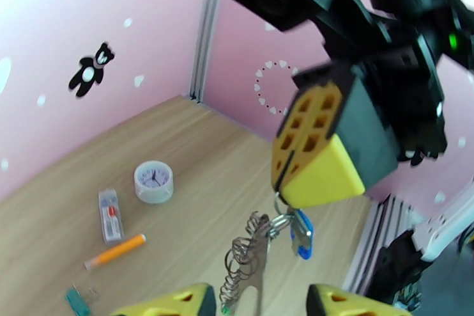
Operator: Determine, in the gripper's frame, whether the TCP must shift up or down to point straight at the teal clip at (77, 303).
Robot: It's down in the gripper's frame.
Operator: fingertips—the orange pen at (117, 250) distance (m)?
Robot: About 0.417m straight-line.
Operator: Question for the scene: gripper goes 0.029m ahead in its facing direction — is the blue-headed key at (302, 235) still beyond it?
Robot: Yes
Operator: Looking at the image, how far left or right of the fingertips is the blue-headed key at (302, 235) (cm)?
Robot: Probably 2.0cm right.
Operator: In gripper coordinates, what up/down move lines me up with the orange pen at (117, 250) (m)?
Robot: Move the gripper 0.237m down.
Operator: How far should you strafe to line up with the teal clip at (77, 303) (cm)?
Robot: Approximately 30.0cm left.
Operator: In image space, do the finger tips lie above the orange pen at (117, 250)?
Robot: No.
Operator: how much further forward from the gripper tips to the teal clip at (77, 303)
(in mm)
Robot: The teal clip at (77, 303) is 108mm ahead.
